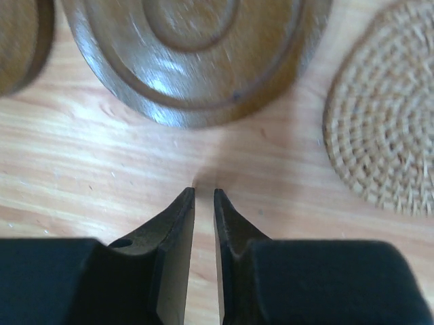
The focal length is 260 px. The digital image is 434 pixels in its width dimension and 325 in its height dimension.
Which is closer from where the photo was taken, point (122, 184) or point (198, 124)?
point (198, 124)

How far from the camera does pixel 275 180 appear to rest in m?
0.141

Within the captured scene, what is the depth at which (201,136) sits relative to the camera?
0.138m

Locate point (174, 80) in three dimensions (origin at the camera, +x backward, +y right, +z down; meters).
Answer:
(-0.120, -0.018, -0.036)

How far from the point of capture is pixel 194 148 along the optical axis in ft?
0.465

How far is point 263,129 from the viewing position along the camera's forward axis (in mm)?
131

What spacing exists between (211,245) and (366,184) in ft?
0.314

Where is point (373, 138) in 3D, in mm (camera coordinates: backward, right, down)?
(-121, 73, -11)

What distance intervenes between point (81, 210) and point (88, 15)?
120mm

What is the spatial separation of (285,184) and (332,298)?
115mm

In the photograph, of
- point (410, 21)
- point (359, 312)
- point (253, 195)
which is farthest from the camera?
point (253, 195)

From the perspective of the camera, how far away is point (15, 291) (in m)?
0.030

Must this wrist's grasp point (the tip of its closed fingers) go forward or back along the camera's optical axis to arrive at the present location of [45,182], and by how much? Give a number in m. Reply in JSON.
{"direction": "forward", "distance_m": 0.021}

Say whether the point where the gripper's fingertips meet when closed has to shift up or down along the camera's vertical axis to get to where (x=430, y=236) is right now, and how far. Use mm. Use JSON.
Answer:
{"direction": "down", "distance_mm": 21}

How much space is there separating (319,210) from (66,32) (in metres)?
0.159

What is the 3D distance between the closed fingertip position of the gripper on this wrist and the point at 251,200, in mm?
27

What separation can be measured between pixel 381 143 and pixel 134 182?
132 mm

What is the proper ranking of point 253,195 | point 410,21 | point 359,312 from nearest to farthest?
point 359,312 → point 410,21 → point 253,195

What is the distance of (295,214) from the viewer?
0.486 feet

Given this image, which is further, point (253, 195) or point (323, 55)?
point (253, 195)

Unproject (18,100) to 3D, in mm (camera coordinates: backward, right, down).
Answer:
(-148, -111, -34)

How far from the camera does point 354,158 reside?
12.5cm

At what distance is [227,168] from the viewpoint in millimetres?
143

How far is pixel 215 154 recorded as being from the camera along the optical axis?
0.462 ft

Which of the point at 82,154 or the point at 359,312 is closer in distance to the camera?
the point at 359,312

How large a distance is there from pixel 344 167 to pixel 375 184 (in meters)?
0.018

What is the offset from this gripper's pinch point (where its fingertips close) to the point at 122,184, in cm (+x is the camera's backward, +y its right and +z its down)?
(-1.1, -5.0, -0.5)
